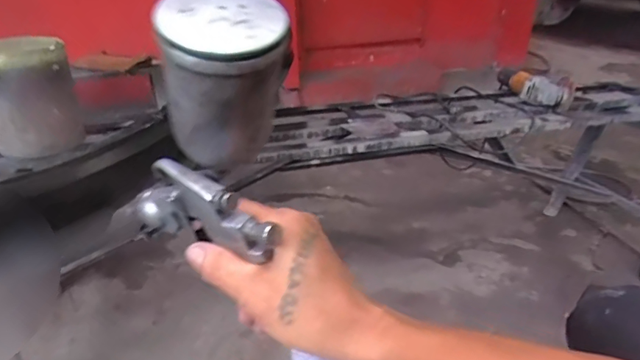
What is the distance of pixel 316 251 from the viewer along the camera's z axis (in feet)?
0.985

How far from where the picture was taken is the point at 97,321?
1161 mm

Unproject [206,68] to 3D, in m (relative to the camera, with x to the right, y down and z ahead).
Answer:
(-0.067, -0.065, 0.272)

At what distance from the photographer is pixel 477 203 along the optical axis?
169.2 centimetres

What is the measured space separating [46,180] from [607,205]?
5.598ft

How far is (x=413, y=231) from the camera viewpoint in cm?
156.2

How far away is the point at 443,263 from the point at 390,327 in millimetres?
1134

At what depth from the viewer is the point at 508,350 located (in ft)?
1.040

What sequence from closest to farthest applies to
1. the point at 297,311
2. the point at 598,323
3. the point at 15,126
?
the point at 297,311
the point at 598,323
the point at 15,126

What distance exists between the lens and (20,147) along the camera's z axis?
91.6 centimetres

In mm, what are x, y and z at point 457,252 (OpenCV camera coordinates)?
(429, 227, 1477)

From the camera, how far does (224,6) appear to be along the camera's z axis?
28.8 centimetres

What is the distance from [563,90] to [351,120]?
51.1 cm

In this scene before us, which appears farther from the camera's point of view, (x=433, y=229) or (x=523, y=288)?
(x=433, y=229)

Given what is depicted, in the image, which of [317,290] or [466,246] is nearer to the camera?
[317,290]

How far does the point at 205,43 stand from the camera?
10.52 inches

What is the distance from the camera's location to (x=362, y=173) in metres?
1.881

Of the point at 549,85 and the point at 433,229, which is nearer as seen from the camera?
the point at 549,85

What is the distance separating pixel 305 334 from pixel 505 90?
1136 millimetres

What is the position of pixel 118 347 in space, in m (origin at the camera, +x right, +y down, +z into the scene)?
(-0.516, 0.426, 1.175)

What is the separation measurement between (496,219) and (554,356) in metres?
1.356

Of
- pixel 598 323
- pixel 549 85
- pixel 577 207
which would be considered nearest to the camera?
pixel 598 323

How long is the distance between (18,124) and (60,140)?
0.255ft
